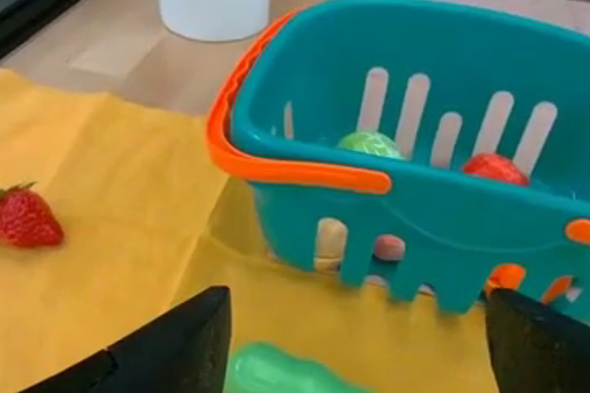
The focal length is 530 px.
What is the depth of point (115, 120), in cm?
36.4
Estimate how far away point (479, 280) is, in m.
0.235
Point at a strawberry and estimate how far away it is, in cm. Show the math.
Location: (18, 221)
Edge pixels: (3, 190), (11, 244)
Span in the image = √((11 - 3)² + (244 - 190)²) = 55 px
Real span ≈ 2.8 cm
Distance = focal length × real span / span in the image = 530 × 2.8 / 55 = 27.0 cm
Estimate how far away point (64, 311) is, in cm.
25.8
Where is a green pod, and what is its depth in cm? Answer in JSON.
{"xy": [285, 387], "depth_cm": 21.4}
